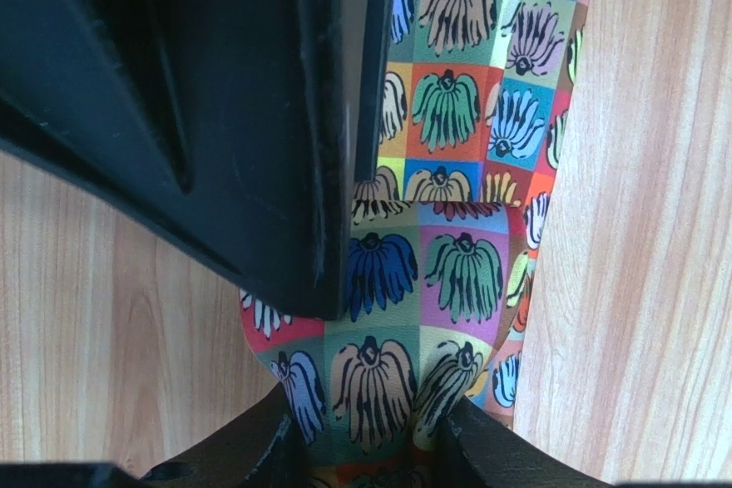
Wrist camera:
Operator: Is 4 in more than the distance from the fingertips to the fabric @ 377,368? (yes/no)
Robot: Yes
